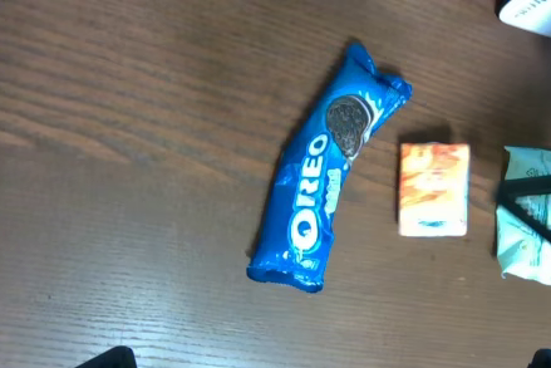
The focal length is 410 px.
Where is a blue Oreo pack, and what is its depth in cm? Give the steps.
Location: (367, 94)
Endpoints: (274, 282), (374, 64)
Size in the image = sqrt((374 - 274)^2 + (282 - 64)^2) = 240 px
Physical size: about 18.6 cm
Depth = focal length * physical size / size in the image = 410 * 18.6 / 240 = 31.8 cm
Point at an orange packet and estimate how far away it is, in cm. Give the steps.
Location: (433, 180)
Endpoints: (432, 237), (435, 144)
Size in the image = sqrt((435 - 432)^2 + (237 - 144)^2) = 93 px
Physical size: about 7.6 cm
Depth = focal length * physical size / size in the image = 410 * 7.6 / 93 = 33.5 cm
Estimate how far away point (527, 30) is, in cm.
37.3
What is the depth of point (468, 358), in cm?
38.7
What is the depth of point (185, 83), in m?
0.296
